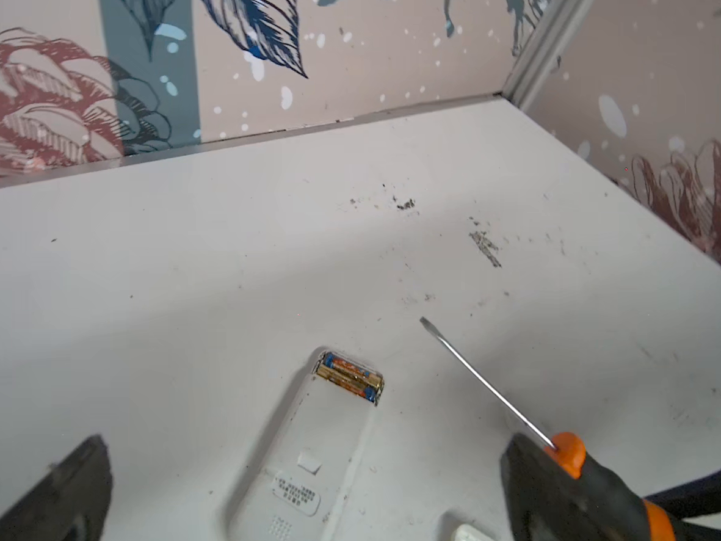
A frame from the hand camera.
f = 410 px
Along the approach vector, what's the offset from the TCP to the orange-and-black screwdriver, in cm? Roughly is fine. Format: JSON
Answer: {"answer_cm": 3}
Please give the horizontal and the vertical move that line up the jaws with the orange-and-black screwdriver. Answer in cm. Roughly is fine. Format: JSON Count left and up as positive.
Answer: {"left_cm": -14, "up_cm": -8}
